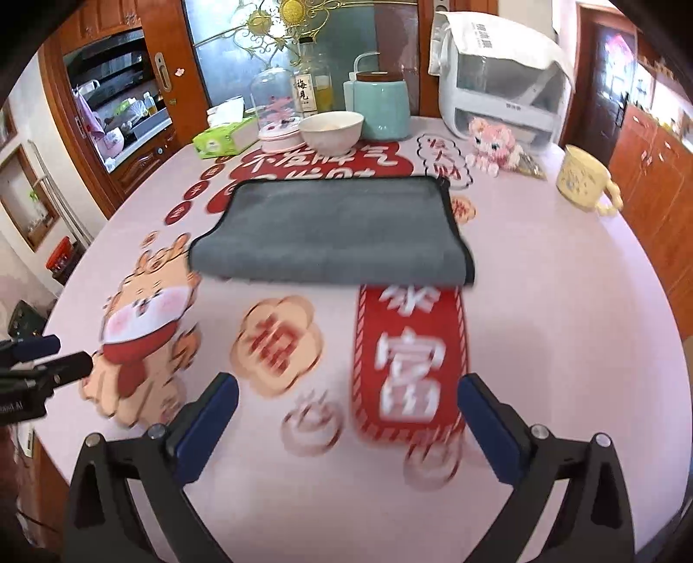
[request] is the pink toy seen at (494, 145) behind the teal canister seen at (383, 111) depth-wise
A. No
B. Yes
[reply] A.
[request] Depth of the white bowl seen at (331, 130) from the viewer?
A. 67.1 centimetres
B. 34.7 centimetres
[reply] B.
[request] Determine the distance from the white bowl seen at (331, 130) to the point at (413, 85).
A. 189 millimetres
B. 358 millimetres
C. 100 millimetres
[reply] B.
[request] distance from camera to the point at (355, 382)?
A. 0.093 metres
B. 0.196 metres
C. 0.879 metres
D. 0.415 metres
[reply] B.
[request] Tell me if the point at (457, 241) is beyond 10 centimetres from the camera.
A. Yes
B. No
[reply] A.
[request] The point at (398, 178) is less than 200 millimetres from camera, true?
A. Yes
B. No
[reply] B.
